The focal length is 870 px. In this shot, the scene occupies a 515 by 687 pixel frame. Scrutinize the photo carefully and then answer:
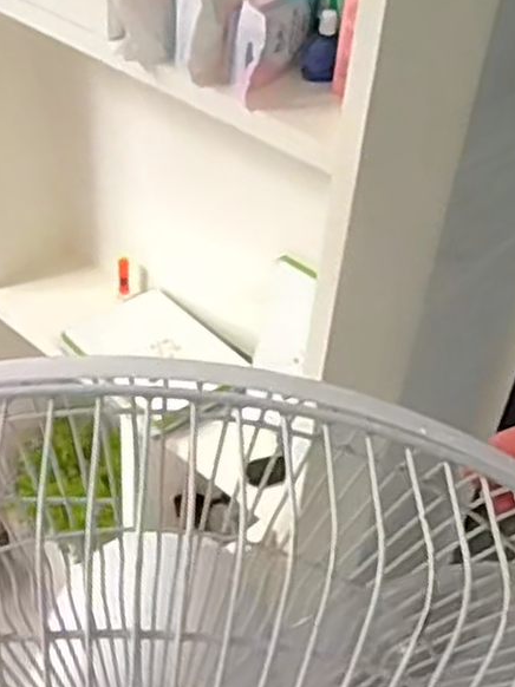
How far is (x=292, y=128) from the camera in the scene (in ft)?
2.23

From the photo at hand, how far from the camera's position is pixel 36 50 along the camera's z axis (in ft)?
3.37

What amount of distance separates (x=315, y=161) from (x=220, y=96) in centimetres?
10.6

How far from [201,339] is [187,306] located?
0.08 meters

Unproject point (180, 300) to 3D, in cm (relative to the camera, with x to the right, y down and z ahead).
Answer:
(-10.4, -5.9, 116.6)

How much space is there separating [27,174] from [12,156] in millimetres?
33

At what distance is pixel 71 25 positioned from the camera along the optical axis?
80.0cm

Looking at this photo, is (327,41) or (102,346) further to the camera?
(102,346)

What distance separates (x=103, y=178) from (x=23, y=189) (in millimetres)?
105

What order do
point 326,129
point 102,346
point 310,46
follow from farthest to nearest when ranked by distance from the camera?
point 102,346 > point 310,46 > point 326,129

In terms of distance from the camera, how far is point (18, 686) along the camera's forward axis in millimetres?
383

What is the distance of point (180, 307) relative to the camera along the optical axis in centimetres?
115.2

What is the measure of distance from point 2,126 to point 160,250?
25.2cm

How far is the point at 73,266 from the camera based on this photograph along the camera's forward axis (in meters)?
1.23

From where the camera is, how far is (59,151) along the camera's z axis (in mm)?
1127

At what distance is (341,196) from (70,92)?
1.831 ft

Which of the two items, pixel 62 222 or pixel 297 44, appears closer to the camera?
pixel 297 44

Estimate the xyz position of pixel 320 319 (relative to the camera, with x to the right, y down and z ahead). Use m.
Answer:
(0.054, -0.021, 0.746)

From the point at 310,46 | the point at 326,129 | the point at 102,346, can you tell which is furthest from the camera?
the point at 102,346

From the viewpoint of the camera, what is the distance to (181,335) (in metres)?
1.11

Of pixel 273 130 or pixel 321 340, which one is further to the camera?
pixel 321 340

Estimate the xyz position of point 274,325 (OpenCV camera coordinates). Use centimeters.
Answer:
(2.0, -2.2, 101.1)

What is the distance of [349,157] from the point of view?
2.105ft
